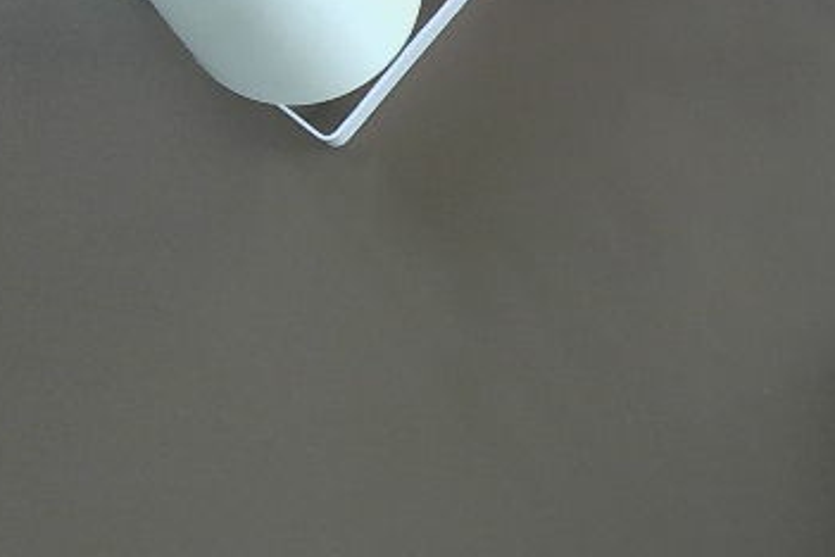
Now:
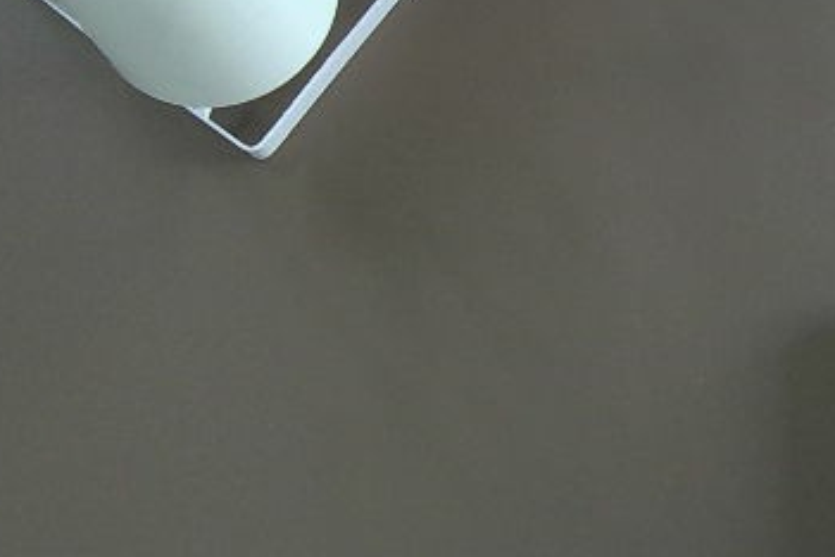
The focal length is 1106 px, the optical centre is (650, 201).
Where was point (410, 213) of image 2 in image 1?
[481, 207]
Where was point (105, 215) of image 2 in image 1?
[181, 196]
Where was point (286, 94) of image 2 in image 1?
[363, 90]
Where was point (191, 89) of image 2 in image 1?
[271, 88]
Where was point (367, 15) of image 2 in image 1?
[445, 5]
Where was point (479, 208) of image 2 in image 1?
[550, 205]
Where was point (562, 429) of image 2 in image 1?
[625, 432]
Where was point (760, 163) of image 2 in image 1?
out of view
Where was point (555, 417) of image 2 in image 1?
[618, 420]
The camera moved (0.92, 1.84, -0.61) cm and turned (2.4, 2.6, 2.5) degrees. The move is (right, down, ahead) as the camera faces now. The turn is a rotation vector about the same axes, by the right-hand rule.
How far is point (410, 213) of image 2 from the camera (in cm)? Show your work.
Match in image 1: (481, 207)
Lens distortion: small
With the camera's turn undone = (481, 207) rotated by (-2.4, -2.6, -2.5) degrees = (430, 262)
Parallax in y = 262 - 213 = 49 px
Pixels from centre = 262 - 201 = 61 px
Depth = (focal length · move down - pixels from centre · move ahead) / parallax = (1106 · 1.84 - 61 · (-0.61)) / 49 = (2035.04 - (-37.21)) / 49 = 2072.25 / 49 = 42.3 cm
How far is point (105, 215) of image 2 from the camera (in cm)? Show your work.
Match in image 1: (181, 196)
Lens distortion: small
With the camera's turn undone = (181, 196) rotated by (-2.4, -2.6, -2.5) degrees = (121, 265)
Parallax in y = 265 - 215 = 50 px
Pixels from centre = 265 - 201 = 64 px
Depth = (focal length · move down - pixels from centre · move ahead) / parallax = (1106 · 1.84 - 64 · (-0.61)) / 50 = (2035.04 - (-39.04)) / 50 = 2074.08 / 50 = 41.5 cm
